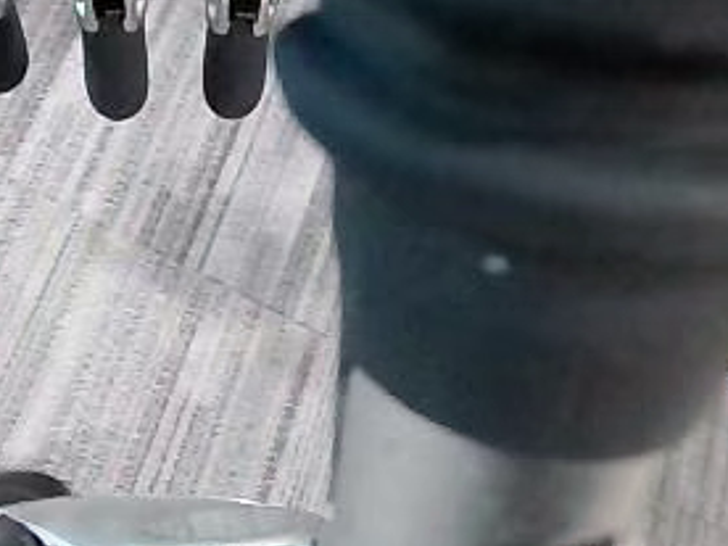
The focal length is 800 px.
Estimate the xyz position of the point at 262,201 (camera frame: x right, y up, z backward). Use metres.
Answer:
(-0.093, 0.065, -0.721)

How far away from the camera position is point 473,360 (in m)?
0.06

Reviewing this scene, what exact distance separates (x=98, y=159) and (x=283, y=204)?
0.17 m

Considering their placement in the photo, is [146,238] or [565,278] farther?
[146,238]

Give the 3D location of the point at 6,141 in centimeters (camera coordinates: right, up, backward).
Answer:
(-30.3, 11.4, -63.9)

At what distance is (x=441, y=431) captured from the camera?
0.219 ft

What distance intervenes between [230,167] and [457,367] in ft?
2.20

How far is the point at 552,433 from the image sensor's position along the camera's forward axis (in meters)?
0.07

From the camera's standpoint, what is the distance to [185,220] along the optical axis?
27.21 inches

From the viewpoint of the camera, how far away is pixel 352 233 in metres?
0.06

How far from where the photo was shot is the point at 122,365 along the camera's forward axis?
65.1 cm

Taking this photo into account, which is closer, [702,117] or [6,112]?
[702,117]

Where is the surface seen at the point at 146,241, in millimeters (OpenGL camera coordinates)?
(-189, 28, -675)

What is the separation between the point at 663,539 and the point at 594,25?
90.8cm

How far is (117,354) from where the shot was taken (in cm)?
65.1

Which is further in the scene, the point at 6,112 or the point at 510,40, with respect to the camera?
the point at 6,112

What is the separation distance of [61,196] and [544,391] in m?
0.65

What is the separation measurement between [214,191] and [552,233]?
26.31 inches

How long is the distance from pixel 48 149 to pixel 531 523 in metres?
0.66

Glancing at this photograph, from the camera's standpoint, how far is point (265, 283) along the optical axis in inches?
28.05

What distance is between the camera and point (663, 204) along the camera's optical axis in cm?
5.6
